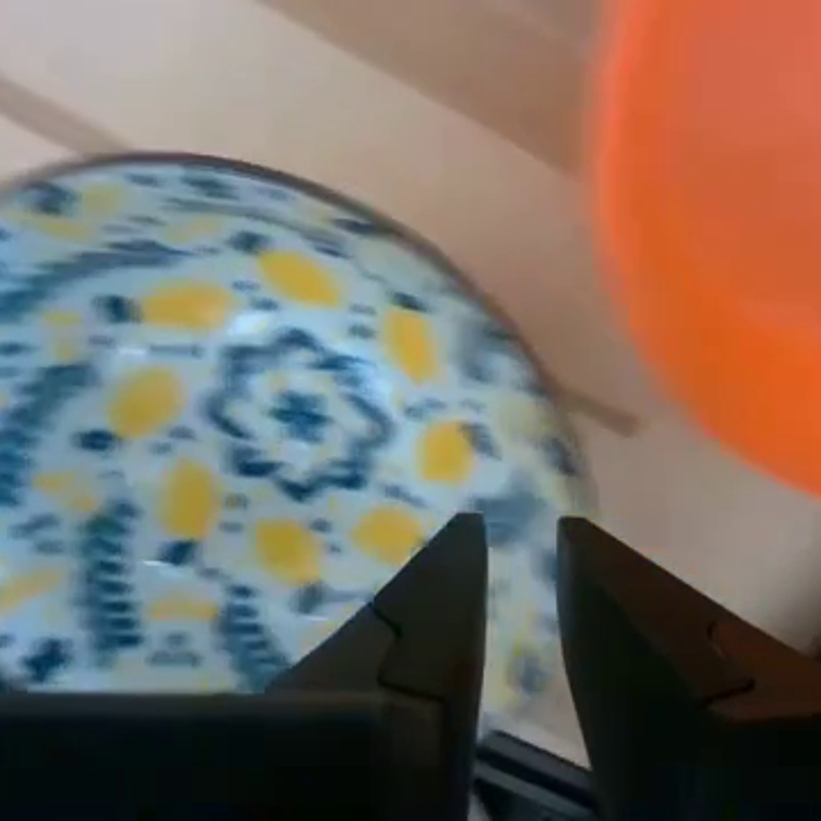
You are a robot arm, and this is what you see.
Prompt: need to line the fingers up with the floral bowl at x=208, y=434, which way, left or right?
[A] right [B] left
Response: B

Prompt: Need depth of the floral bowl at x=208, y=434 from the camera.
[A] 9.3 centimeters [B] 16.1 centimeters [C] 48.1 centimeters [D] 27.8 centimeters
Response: B

